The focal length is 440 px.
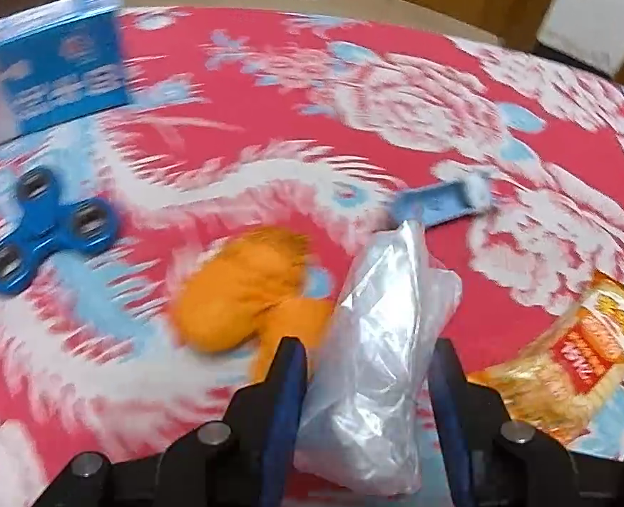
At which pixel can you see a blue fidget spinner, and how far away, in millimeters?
(48, 236), 171 millimeters

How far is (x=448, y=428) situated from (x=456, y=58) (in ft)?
1.00

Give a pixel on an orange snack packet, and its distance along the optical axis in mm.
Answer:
(583, 357), 147 mm

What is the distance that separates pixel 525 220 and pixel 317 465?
175 mm

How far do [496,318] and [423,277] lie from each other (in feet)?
0.30

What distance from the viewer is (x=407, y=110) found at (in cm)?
25.6

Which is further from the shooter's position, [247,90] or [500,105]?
[500,105]

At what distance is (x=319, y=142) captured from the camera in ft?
0.76

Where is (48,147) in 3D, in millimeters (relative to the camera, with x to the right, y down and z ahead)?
(-151, -57, 211)

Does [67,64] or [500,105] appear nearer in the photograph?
[67,64]

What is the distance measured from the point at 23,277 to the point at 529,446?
0.19 meters

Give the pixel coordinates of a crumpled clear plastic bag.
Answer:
(377, 372)

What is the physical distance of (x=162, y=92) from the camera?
0.24 metres

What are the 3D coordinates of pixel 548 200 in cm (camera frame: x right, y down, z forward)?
(13.5, -3.0, 22.6)

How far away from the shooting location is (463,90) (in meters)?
0.28

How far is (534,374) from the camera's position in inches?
5.73

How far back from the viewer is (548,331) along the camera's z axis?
16.3 cm

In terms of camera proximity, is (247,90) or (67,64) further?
(247,90)

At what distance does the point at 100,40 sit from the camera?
195 millimetres

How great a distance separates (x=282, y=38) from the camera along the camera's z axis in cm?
29.3

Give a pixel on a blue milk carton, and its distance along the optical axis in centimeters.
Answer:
(48,80), 19.8 centimeters
